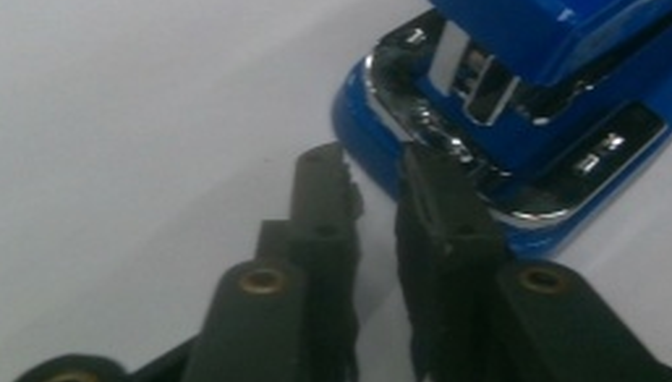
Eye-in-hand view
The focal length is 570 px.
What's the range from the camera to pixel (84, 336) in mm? 101
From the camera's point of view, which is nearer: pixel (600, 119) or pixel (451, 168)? pixel (451, 168)
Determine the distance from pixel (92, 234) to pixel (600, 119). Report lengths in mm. 105
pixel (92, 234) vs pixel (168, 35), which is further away pixel (168, 35)
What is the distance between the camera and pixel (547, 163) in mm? 111
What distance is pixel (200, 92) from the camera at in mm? 129
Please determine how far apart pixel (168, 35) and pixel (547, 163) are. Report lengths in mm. 92
